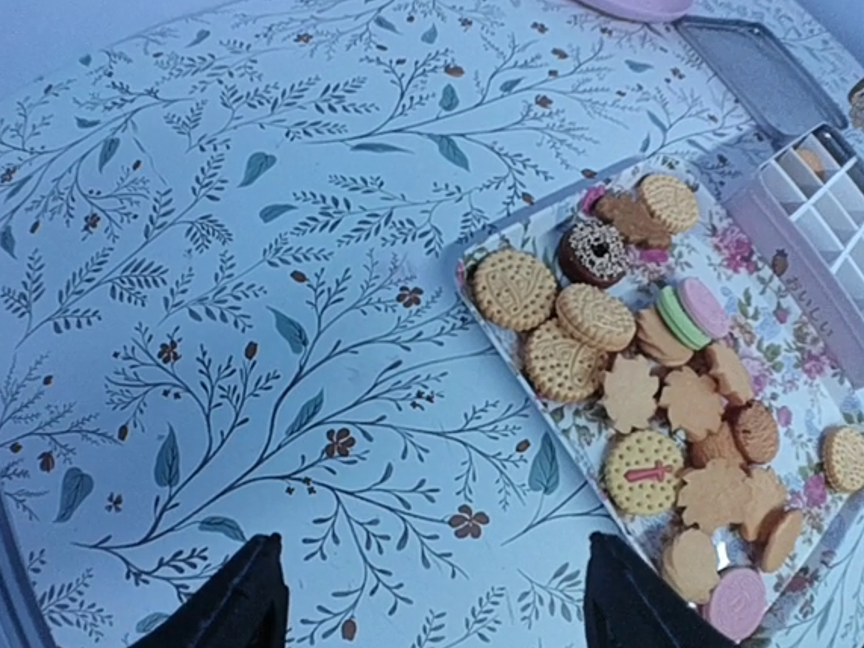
Would you say the claw sits to the left of the flower-patterned rectangular tray at (780, 347)? (Y/N)
Y
Is the golden cookie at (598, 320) currently to the left of your hand? (Y/N)
N
